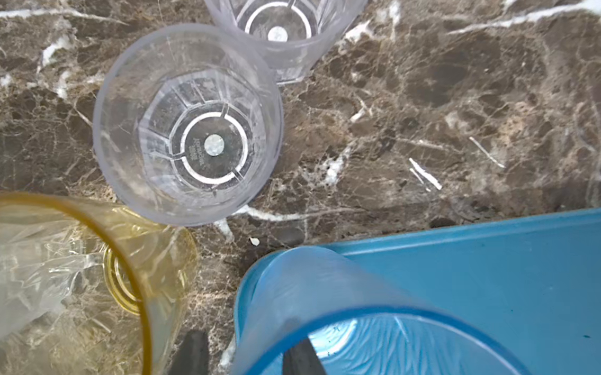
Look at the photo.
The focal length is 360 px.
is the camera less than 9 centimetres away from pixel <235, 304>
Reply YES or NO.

NO

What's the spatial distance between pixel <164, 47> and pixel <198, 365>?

About 12.9 centimetres

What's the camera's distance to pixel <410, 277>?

About 24.2 centimetres

